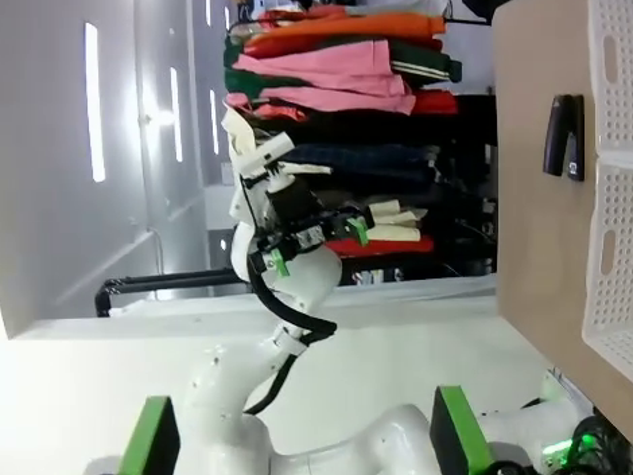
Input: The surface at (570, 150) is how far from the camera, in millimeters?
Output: Looking through the camera, the surface at (570, 150) is about 610 mm away.
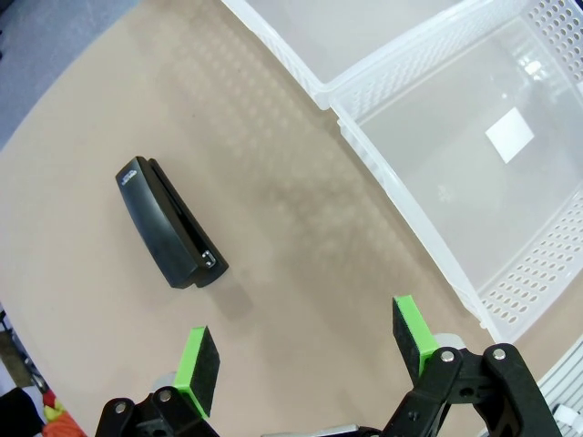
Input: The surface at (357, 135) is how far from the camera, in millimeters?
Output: Looking through the camera, the surface at (357, 135) is about 194 mm away.
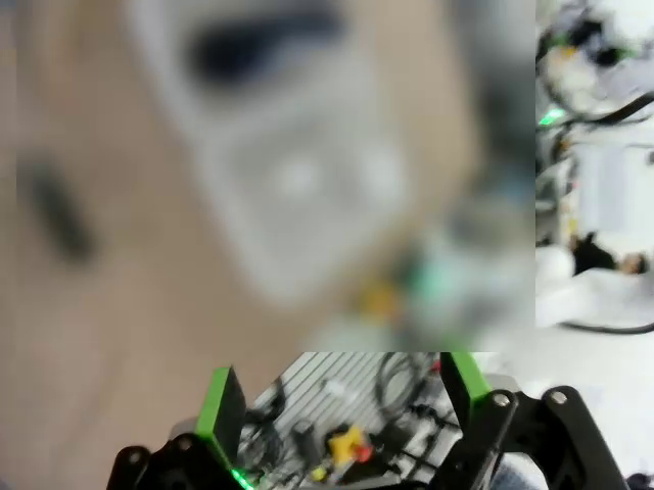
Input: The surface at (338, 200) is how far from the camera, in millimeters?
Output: Looking through the camera, the surface at (338, 200) is about 568 mm away.
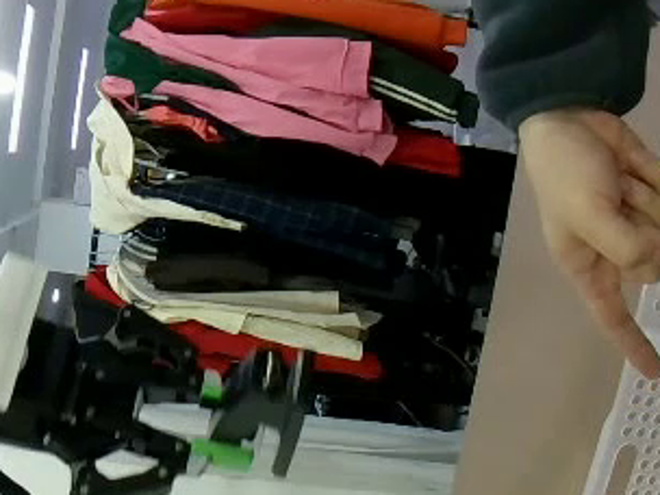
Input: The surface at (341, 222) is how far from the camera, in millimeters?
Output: Looking through the camera, the surface at (341, 222) is about 1915 mm away.
